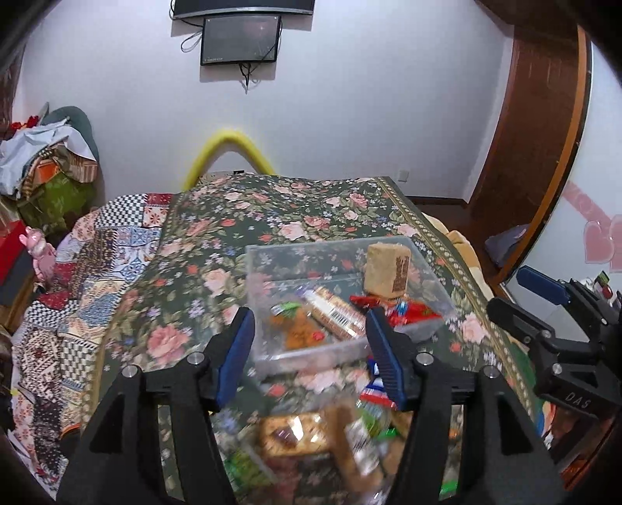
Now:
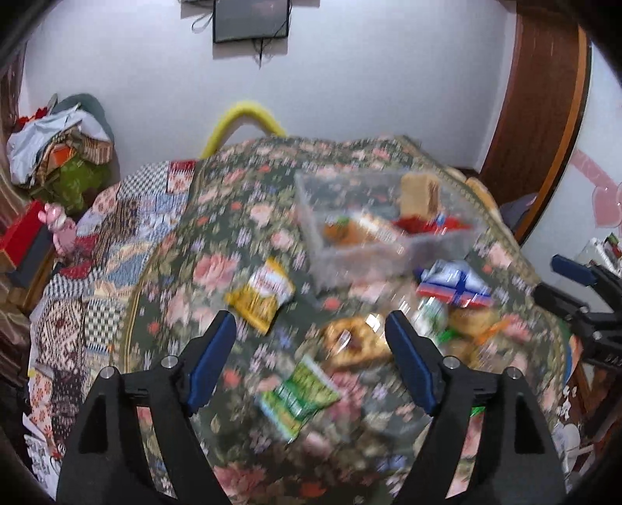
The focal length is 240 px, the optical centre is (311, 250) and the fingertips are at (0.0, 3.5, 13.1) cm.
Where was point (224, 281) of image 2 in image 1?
[176, 355]
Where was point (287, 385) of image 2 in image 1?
[228, 464]
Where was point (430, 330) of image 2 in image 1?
[366, 436]
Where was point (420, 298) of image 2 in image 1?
[363, 401]
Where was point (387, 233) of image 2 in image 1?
[342, 317]
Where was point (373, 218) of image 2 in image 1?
[330, 297]
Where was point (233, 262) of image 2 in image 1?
[185, 335]
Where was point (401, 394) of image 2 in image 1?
[335, 482]
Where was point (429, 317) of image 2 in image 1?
[366, 426]
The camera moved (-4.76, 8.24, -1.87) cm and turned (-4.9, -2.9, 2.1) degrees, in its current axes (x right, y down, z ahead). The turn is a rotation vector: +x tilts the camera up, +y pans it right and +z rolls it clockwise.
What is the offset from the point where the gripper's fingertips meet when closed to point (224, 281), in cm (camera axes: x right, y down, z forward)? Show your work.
Match in image 1: (176, 355)
Lens distortion: too large to triangulate
Estimated depth ~ 29.8 cm
Right of the camera ~ -11.5 cm
Down from the camera ~ 4.0 cm
Offset = (right, down, depth) - fingertips = (-11.5, 4.0, 29.8) - (0.0, 3.5, 13.1) = (-11.5, 0.5, 16.7) cm
Between the fingers? no
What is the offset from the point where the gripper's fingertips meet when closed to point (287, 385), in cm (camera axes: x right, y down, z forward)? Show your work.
Match in image 1: (228, 464)
Lens distortion: too large to triangulate
Estimated depth ~ 20.1 cm
Right of the camera ~ -2.3 cm
Down from the camera ~ 12.8 cm
Offset = (right, down, depth) - fingertips = (-2.3, 12.8, 20.1) - (0.0, 3.5, 13.1) = (-2.3, 9.3, 7.0) cm
Between the fingers? no
